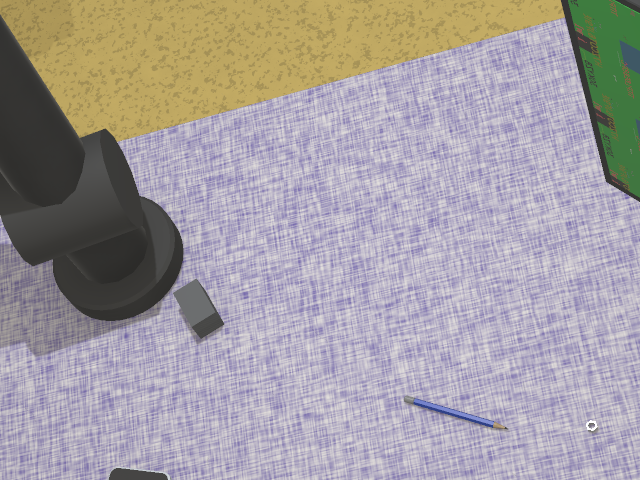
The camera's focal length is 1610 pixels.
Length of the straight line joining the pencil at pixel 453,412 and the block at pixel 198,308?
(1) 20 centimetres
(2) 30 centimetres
2
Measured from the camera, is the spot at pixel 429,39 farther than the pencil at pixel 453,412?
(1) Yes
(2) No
1
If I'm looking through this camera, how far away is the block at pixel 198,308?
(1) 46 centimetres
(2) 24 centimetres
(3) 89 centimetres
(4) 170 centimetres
4
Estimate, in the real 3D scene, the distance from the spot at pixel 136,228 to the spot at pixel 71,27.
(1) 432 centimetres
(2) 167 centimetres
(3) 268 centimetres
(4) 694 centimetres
2
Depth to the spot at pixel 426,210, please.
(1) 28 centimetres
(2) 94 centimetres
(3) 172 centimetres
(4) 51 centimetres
3
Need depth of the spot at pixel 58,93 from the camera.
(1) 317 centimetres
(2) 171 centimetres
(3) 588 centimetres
1
